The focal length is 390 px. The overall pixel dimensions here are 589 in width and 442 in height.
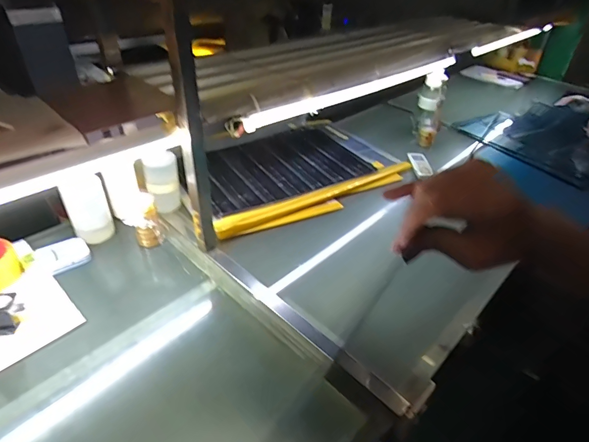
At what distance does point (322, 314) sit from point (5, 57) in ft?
5.406

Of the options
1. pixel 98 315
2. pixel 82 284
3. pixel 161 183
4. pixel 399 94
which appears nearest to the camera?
pixel 98 315

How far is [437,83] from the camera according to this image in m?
1.342

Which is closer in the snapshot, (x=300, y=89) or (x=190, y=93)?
(x=190, y=93)

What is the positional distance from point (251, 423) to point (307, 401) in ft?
0.295

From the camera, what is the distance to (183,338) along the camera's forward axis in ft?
2.247

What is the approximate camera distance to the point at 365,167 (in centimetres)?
119.8

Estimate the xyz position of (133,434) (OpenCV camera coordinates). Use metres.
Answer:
(-0.228, 0.302, 0.559)

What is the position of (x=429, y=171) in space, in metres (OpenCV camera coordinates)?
(0.426, -0.157, 1.197)

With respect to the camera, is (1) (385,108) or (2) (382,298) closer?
(2) (382,298)

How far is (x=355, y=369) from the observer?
64.4 centimetres

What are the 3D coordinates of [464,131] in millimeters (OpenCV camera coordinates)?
(677, -358, 1509)

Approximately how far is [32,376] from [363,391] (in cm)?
52.0

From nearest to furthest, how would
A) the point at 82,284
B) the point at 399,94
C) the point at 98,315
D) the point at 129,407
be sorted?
the point at 129,407 → the point at 98,315 → the point at 82,284 → the point at 399,94

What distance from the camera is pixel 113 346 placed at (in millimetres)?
669

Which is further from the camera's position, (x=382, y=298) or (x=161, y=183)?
(x=161, y=183)

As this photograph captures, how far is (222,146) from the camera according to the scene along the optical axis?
124.1 cm

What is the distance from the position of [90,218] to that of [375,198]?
670 millimetres

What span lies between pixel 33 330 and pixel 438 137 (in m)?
1.524

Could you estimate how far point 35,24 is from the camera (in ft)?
4.955

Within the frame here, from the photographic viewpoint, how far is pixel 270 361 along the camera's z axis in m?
0.663

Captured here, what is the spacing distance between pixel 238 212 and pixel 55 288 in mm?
399

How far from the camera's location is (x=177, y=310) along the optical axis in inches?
28.93
